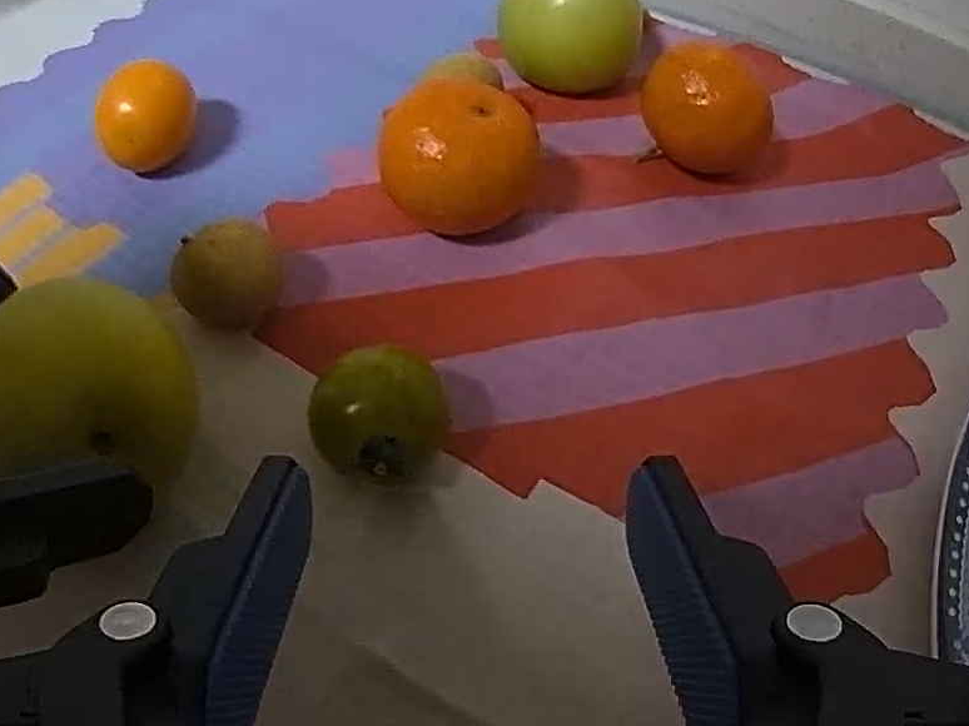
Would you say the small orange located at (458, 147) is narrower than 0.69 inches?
Nope.

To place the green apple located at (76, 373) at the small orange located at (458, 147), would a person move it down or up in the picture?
Up.

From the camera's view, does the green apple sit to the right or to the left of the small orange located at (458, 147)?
Left.

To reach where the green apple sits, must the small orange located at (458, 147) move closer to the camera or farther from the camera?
Closer.

